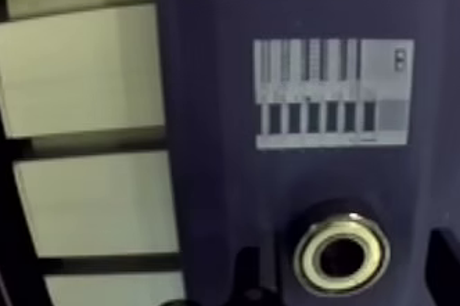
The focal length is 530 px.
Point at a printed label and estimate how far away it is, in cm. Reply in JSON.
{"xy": [333, 93], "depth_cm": 16.3}
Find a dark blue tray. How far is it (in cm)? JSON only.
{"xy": [218, 83], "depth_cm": 15.9}
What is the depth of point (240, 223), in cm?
18.3
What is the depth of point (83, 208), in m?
0.185
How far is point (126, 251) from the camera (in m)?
0.194
